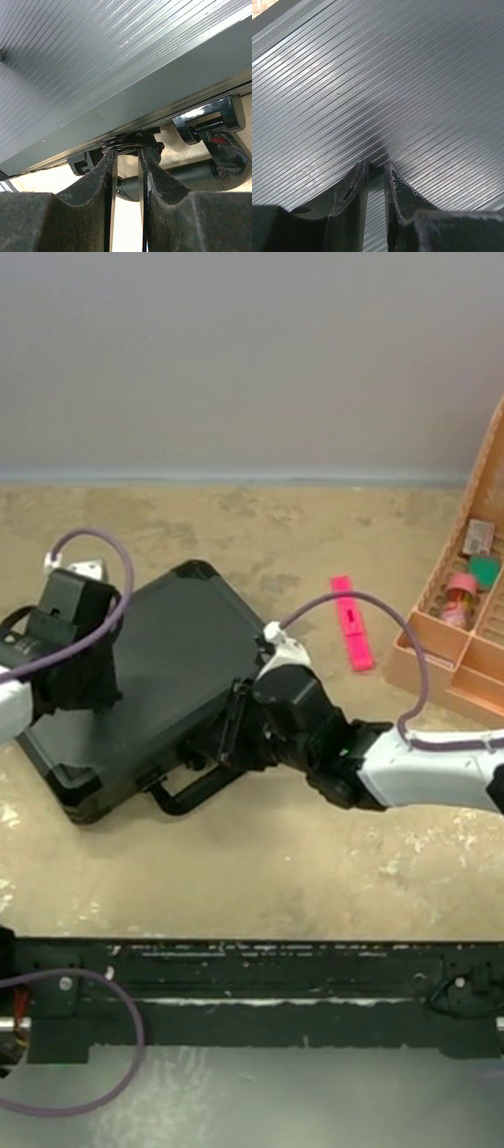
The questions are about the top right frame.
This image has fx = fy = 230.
fingertips → the ribbed lid seen at (424, 79) = 0.06 metres.
